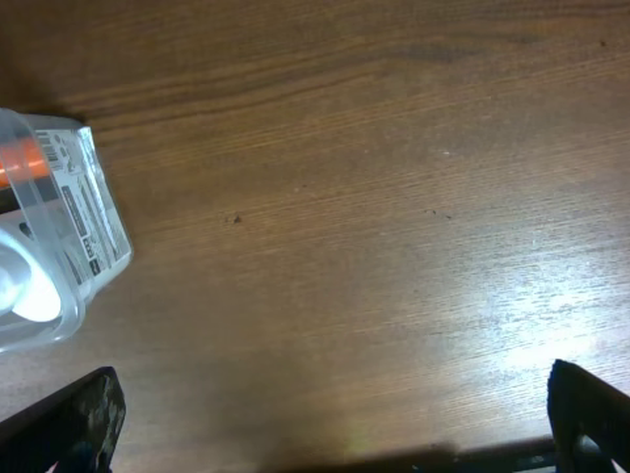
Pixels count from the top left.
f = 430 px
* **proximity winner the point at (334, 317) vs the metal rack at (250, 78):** not found
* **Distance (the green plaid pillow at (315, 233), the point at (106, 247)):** not in view
